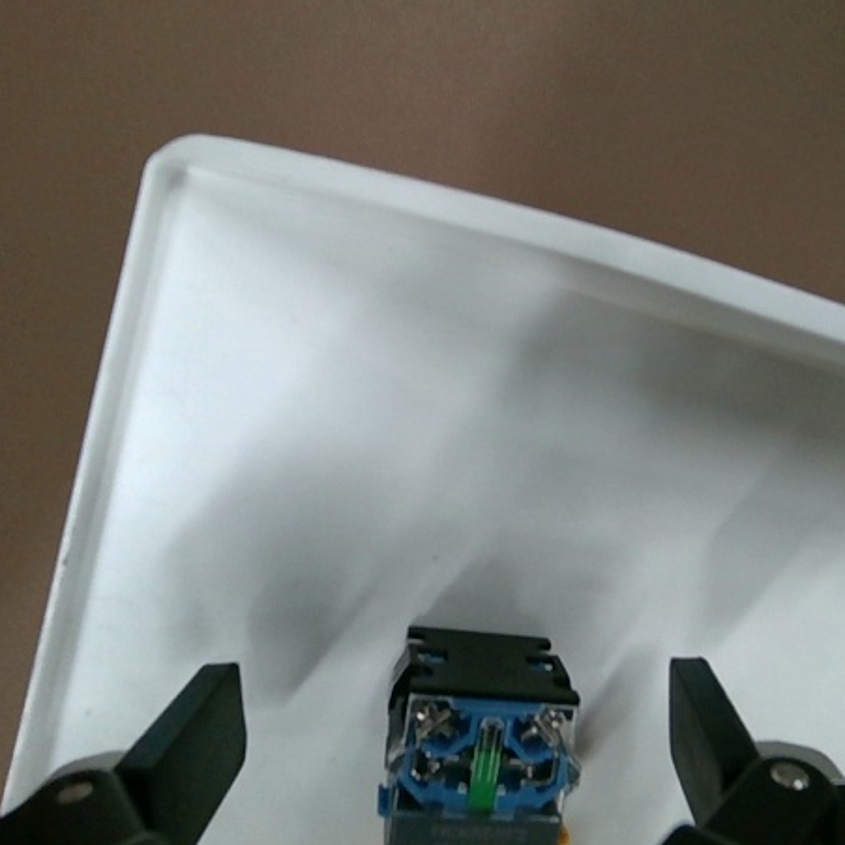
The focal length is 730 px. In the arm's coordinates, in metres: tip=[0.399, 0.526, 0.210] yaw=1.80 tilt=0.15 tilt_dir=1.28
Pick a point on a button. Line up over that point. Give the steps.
Button: pixel (482, 746)
Where the gripper would land: (457, 673)
Error right in the picture ≈ 0.003 m
Error up in the picture ≈ 0.000 m
Picture right, in the arm's axes = (cos(yaw), sin(yaw)) = (cos(1.80), sin(1.80)) = (-0.227, 0.974)
Picture up, in the arm's axes = (-sin(yaw), cos(yaw)) = (-0.974, -0.227)
Move = error right * picture right + error up * picture up = 0.003 * (-0.227, 0.974) + 0.000 * (-0.974, -0.227) = (-0.001, 0.003) m
Target = tip + move = (0.399, 0.526) + (-0.001, 0.003) = (0.398, 0.529) m
Length of the move = sqrt((-0.001)^2 + 0.003^2) = 0.003 m
Lined up before moving (within 0.02 m)? 0.003 < 0.02, so yes
